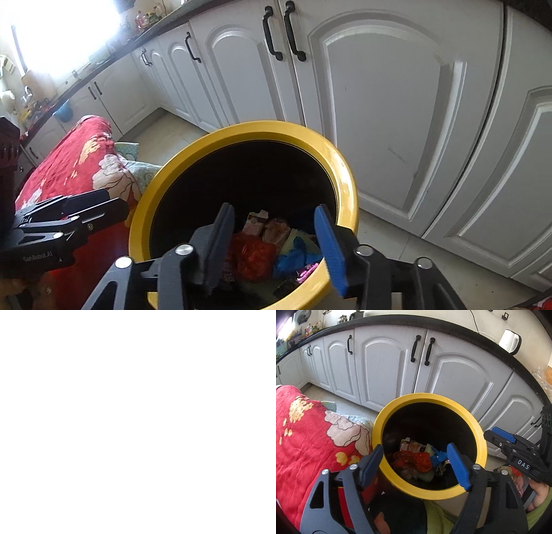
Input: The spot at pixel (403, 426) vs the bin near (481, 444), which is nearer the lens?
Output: the bin near (481, 444)
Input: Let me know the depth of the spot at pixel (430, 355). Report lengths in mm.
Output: around 375 mm
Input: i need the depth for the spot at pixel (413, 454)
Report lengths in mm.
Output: around 338 mm
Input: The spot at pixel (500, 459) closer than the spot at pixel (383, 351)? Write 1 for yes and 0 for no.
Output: 0
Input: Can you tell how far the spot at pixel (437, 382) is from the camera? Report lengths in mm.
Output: around 454 mm
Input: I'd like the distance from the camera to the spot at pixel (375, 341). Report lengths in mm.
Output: around 385 mm
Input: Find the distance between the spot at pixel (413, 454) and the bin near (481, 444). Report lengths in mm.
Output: around 213 mm
